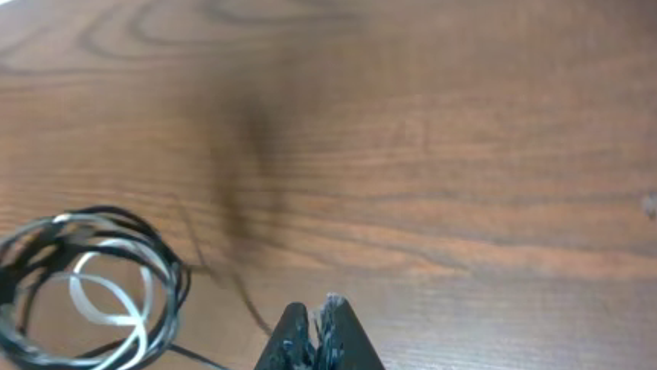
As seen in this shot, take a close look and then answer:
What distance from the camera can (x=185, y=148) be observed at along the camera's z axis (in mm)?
468

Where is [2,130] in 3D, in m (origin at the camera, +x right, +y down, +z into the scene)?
(-0.434, -0.073, 0.630)

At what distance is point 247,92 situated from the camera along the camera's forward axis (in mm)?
442

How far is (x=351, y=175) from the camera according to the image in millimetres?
382

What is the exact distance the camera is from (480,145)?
1.116 feet

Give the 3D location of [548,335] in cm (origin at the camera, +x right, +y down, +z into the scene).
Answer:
(13.2, 9.1, 30.6)

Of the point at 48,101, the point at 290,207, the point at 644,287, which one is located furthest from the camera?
the point at 48,101

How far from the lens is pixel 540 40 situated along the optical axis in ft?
1.088

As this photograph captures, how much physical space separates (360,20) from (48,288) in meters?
0.443

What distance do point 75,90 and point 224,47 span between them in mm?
226

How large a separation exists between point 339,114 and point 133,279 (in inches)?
10.11

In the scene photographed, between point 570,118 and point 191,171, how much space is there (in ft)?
1.042

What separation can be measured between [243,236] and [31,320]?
1.013ft

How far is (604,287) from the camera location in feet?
0.972

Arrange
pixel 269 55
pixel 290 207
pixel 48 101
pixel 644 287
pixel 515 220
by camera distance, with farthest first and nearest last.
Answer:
pixel 48 101
pixel 269 55
pixel 290 207
pixel 515 220
pixel 644 287

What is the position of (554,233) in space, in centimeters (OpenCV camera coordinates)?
(13.9, 3.0, 31.2)

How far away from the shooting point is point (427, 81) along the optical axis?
36.4cm

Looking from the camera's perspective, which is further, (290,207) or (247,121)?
(247,121)

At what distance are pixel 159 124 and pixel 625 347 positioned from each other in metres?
0.423

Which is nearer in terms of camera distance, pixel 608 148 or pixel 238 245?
pixel 608 148

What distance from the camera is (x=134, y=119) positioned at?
0.509m

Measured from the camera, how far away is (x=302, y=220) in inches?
15.64

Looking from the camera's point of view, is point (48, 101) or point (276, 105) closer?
point (276, 105)
